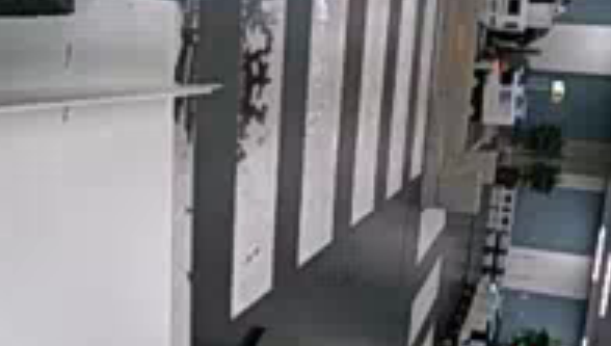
closest between pixel (x=522, y=207) and pixel (x=369, y=76) = pixel (x=369, y=76)
distant one of pixel (x=244, y=288), pixel (x=350, y=10) = pixel (x=350, y=10)
pixel (x=222, y=338) distance from viewpoint (cm) = 258
direct distance pixel (x=350, y=10)–pixel (x=369, y=76) (cm) = 62
pixel (x=600, y=176) camera distance (cm) = 1384
true distance pixel (x=222, y=338) to pixel (x=600, y=176) (cm) = 1298
pixel (x=522, y=207) to pixel (x=244, y=288) dist (cm) = 1269
depth reading for pixel (x=254, y=291) (cm) = 282
